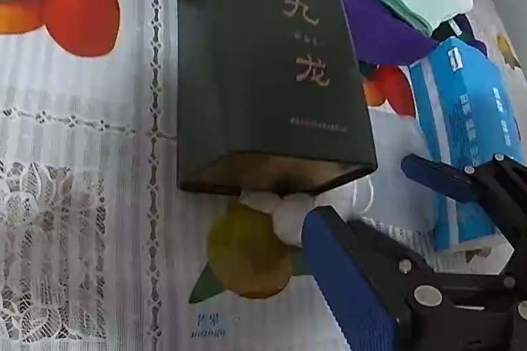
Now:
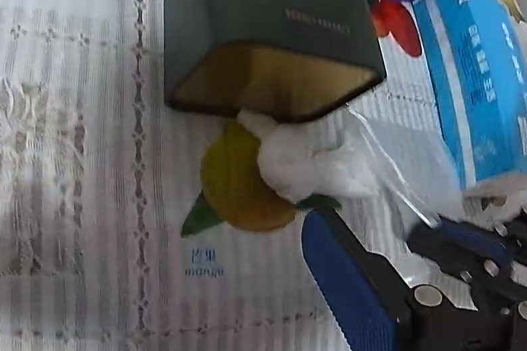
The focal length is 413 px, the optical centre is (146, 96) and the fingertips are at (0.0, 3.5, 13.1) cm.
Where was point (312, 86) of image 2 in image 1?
[311, 174]
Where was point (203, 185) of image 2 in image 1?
[209, 258]
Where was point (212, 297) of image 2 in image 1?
out of view
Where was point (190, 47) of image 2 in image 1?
[203, 143]
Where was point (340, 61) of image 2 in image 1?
[338, 161]
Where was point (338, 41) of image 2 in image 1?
[337, 141]
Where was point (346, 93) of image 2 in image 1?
[343, 175]
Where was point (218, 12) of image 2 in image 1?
[230, 117]
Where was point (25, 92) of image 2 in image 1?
[51, 175]
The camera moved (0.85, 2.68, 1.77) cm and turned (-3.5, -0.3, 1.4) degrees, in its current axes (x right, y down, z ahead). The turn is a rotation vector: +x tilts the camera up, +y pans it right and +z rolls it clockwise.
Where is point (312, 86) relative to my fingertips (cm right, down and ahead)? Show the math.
In image 1: (311, 174)
Lens distortion: too large to triangulate
Depth by eye ≈ 15.5 cm
Right of the camera ≈ 6.6 cm
Down from the camera ≈ -0.4 cm
Offset = (right, down, depth) − fingertips = (6.6, -0.4, 15.5) − (0.0, 3.5, 13.1) = (6.6, -3.9, 2.4) cm
Between the fingers? no
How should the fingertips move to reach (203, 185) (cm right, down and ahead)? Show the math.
In image 1: (209, 258)
Lens distortion: too large to triangulate
Depth by eye ≈ 16.8 cm
Right of the camera = (x − centre x) × depth / focal length = (203 − 146) × 16.8 / 413 = 2.3 cm
Down from the camera = (y − centre y) × depth / focal length = (185 − 96) × 16.8 / 413 = 3.6 cm
Offset = (right, down, depth) − fingertips = (2.3, 3.6, 16.8) − (0.0, 3.5, 13.1) = (2.3, 0.1, 3.7) cm
Between the fingers? no
